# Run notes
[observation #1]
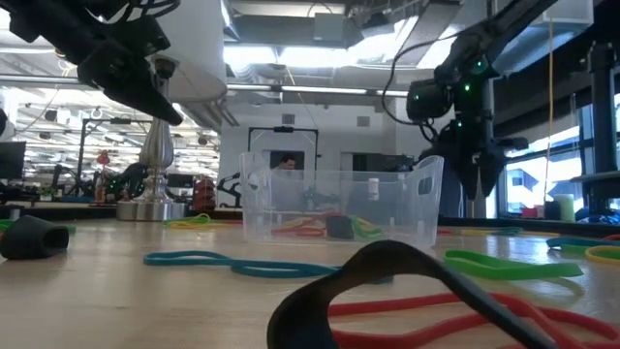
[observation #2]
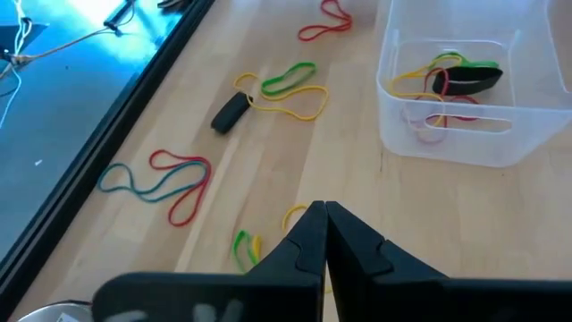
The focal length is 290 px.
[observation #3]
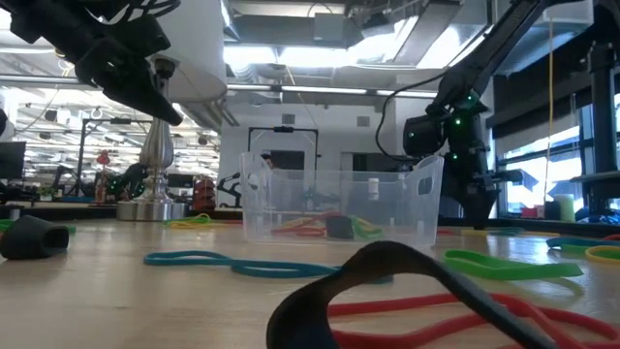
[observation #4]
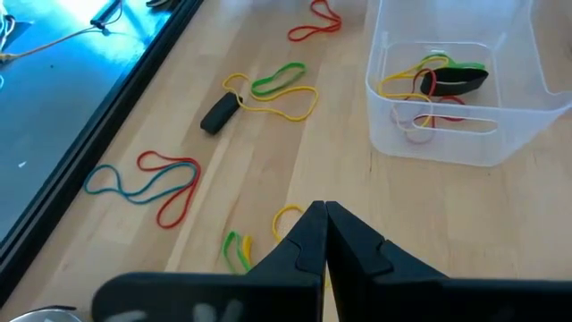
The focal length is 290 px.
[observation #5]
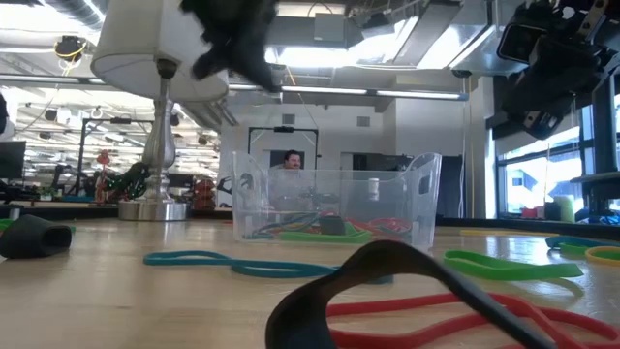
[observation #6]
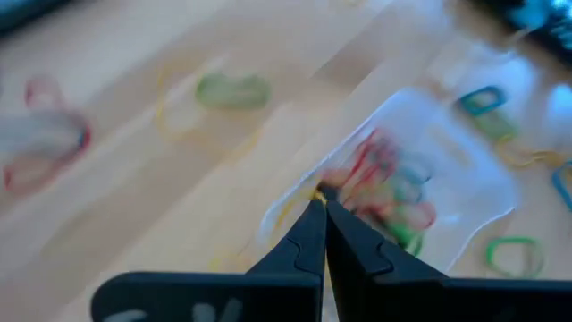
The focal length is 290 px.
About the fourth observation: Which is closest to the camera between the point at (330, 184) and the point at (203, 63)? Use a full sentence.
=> In the comparison between the point at (330, 184) and the point at (203, 63), the closer to the camera is the point at (330, 184).
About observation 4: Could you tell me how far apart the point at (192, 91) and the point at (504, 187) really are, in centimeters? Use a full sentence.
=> The point at (192, 91) and the point at (504, 187) are 36.1 cm apart.
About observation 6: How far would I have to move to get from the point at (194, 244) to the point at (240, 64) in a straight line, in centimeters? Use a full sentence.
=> The segment joining the point at (194, 244) and the point at (240, 64) has a length of 20.0 cm.
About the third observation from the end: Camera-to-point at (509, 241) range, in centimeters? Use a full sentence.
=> Seen from the camera, the point at (509, 241) lies at a depth of 22.3 cm.
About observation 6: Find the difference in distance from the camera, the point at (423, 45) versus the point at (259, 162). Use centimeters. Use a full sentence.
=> Measured from the camera, the point at (423, 45) sits behind the point at (259, 162) by 9.7 cm.
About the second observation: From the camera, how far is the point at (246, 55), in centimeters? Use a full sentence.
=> The point at (246, 55) appears at a camera distance of 41.3 cm.
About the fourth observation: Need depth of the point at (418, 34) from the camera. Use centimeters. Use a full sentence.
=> The camera depth at the point at (418, 34) is 36.0 cm.
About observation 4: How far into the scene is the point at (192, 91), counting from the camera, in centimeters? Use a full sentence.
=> The point at (192, 91) is at a depth of 38.3 cm.
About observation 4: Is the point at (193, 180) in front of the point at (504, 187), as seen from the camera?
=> no
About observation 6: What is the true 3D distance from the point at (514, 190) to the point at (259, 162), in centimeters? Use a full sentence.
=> The segment joining the point at (514, 190) and the point at (259, 162) has a length of 30.4 cm.
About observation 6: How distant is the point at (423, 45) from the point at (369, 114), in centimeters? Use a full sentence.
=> The estimated distance from the point at (423, 45) to the point at (369, 114) is 14.8 cm.
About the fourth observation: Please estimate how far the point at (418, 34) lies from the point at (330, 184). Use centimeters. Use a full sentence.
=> A string stretched from the point at (418, 34) to the point at (330, 184) would measure 23.5 cm.
